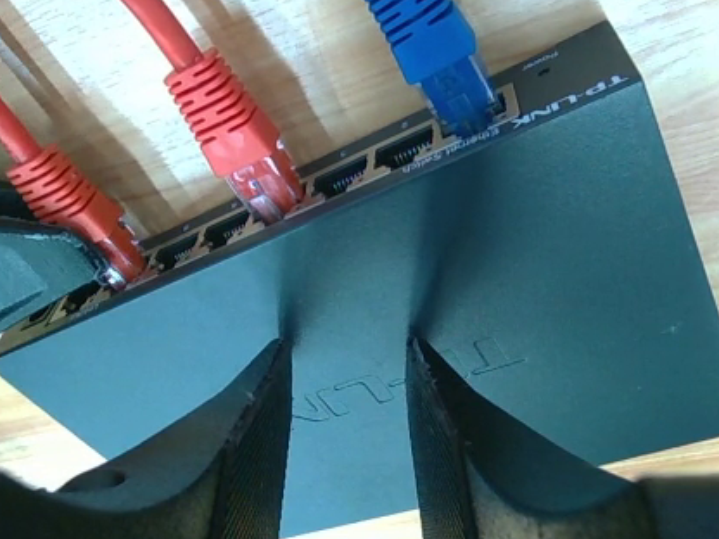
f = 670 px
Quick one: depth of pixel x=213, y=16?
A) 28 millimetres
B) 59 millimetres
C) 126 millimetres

C) 126 millimetres

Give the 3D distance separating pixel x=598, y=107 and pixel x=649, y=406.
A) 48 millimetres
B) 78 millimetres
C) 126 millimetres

B) 78 millimetres

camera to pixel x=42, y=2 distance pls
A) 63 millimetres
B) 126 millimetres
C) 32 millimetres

B) 126 millimetres

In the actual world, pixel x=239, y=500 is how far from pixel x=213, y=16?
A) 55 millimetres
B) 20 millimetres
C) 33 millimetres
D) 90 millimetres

D) 90 millimetres

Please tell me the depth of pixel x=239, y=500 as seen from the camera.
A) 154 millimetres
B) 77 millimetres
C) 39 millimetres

B) 77 millimetres

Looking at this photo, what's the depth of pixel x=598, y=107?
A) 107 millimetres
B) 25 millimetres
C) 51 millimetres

A) 107 millimetres

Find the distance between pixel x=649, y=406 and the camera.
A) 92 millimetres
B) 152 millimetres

B) 152 millimetres

